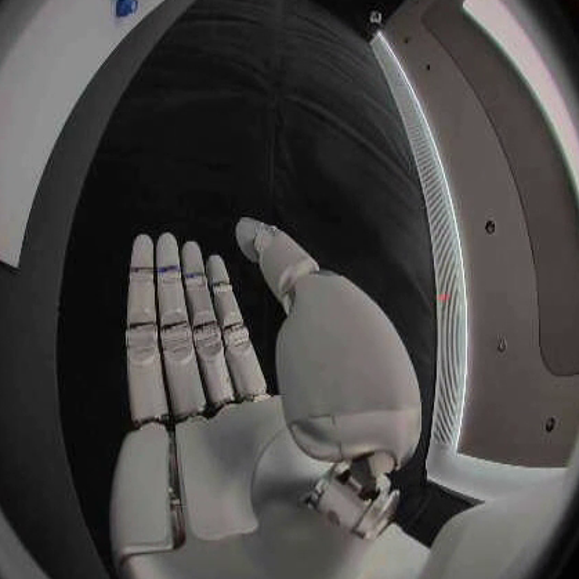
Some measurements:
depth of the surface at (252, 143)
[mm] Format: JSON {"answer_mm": 639}
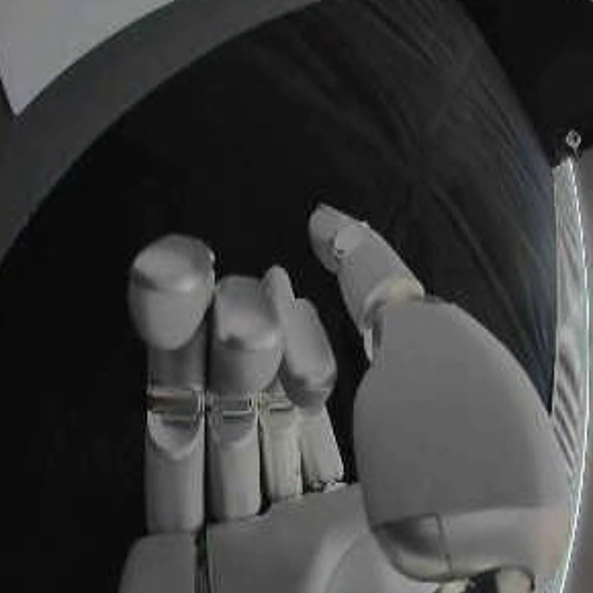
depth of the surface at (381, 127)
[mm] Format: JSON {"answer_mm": 861}
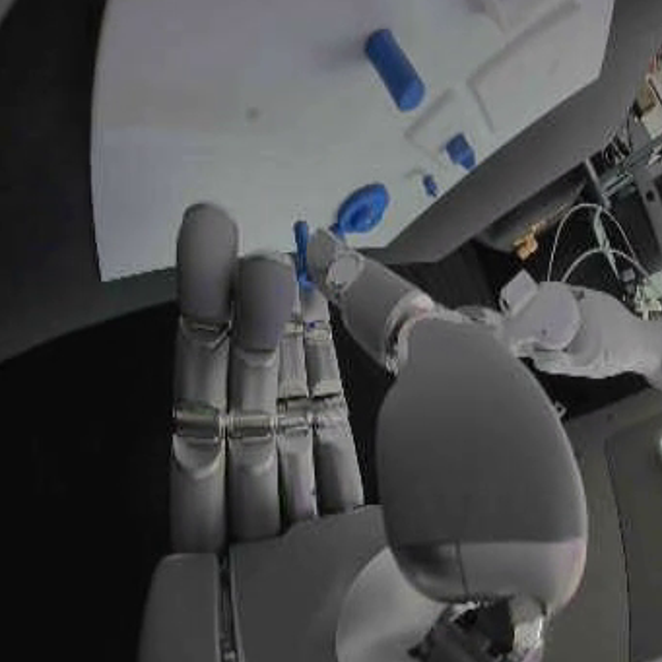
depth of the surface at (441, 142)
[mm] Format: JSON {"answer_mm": 227}
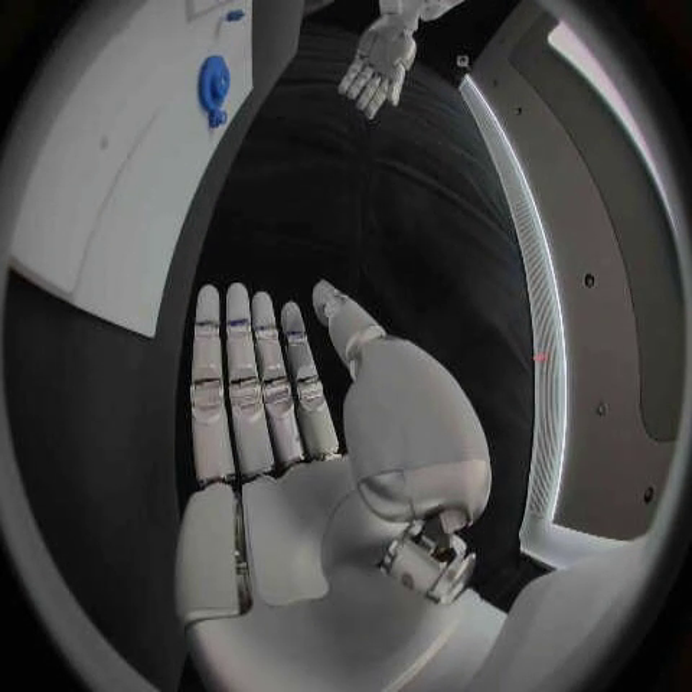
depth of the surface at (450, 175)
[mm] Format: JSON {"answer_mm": 1008}
